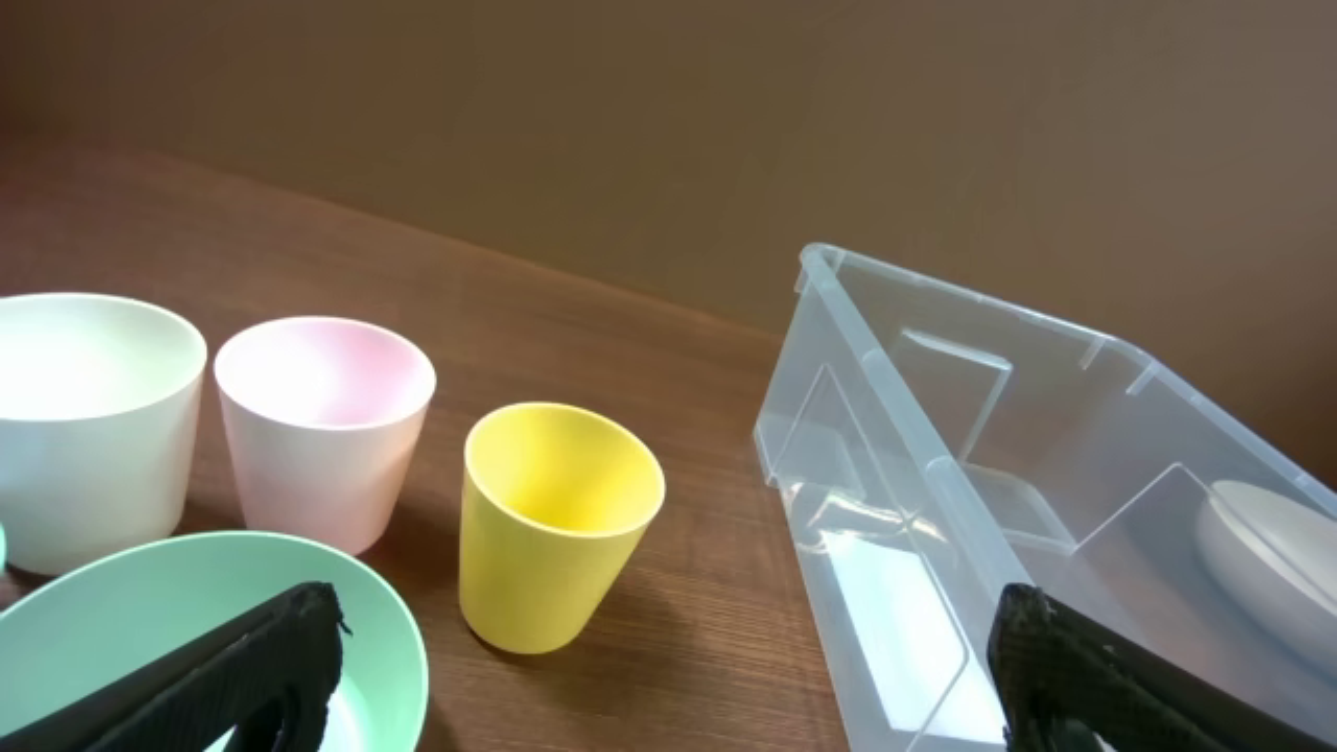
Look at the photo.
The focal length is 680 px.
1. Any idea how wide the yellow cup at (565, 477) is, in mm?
About 66 millimeters.
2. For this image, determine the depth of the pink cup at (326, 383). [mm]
About 295 millimeters.
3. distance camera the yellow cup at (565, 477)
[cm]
About 30.0 centimeters.
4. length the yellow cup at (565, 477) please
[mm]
About 98 millimeters.
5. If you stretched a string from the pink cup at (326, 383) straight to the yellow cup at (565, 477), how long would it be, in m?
About 0.112 meters.
